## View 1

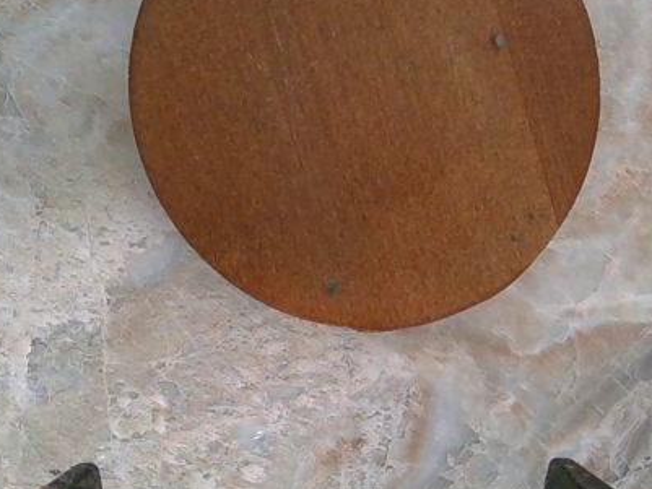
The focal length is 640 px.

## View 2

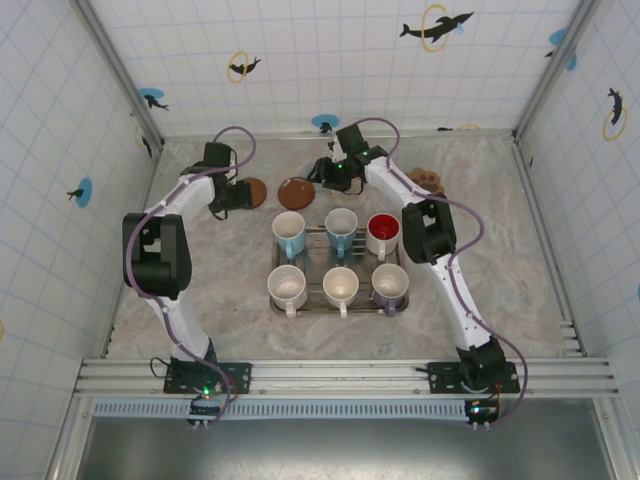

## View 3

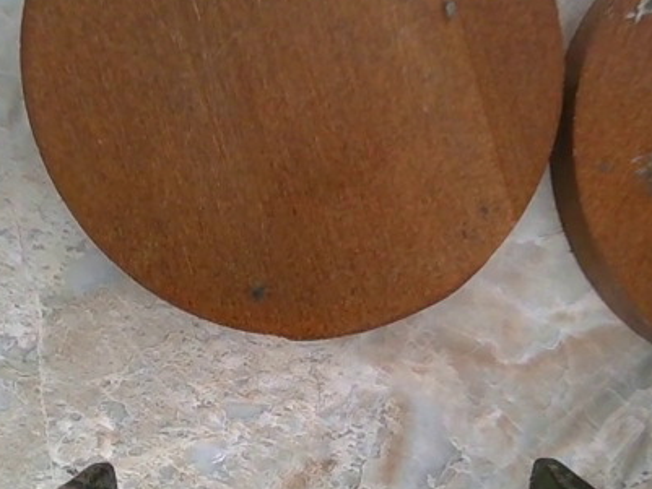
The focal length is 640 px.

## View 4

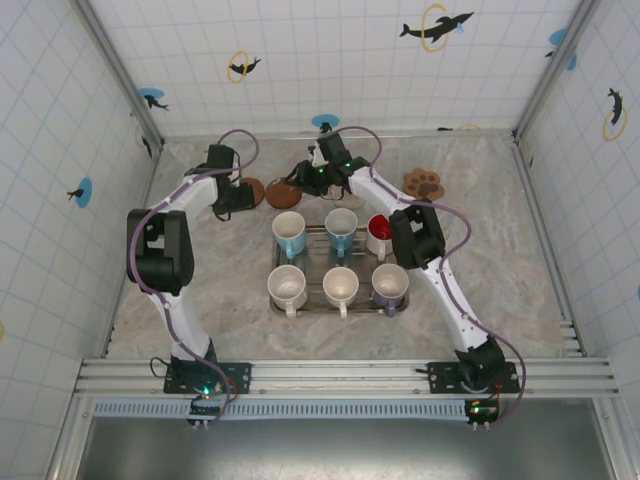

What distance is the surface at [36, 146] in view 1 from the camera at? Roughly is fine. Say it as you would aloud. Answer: one hundred fifty-one millimetres
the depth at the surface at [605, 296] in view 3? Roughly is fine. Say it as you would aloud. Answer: one hundred forty-six millimetres
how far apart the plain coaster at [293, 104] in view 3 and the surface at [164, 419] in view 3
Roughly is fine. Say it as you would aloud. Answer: seventy-two millimetres
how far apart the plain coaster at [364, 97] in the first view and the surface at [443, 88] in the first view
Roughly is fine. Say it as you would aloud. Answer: eighteen millimetres
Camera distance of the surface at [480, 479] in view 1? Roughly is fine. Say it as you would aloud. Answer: one hundred sixty millimetres
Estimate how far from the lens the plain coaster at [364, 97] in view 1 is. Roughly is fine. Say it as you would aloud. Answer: one hundred forty-seven millimetres
